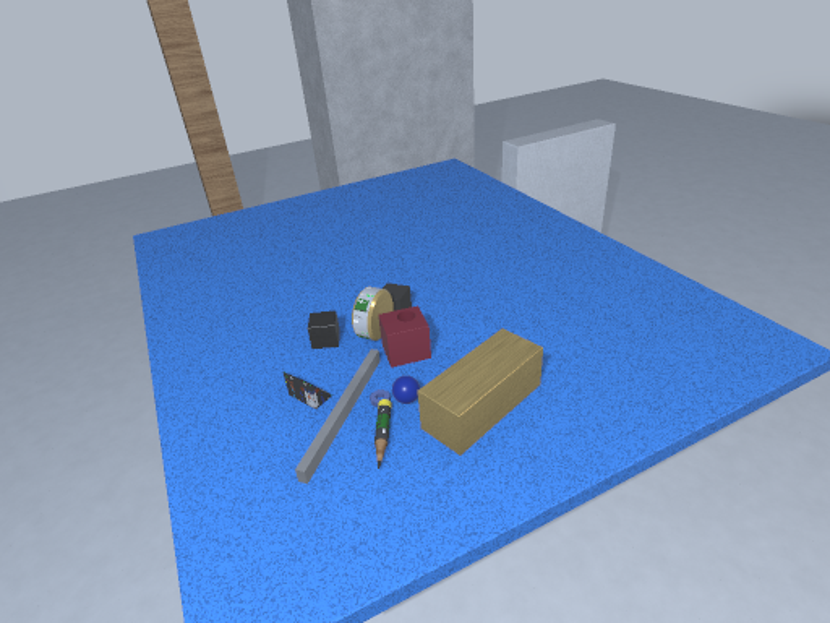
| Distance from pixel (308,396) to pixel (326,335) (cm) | 13.7 cm |
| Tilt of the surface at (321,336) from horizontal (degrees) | 90 deg |
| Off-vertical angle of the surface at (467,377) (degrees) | 90 deg |
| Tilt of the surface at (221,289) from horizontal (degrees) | 0 deg |
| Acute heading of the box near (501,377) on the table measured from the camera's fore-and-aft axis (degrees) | 48 deg |
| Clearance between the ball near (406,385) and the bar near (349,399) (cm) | 5.0 cm |
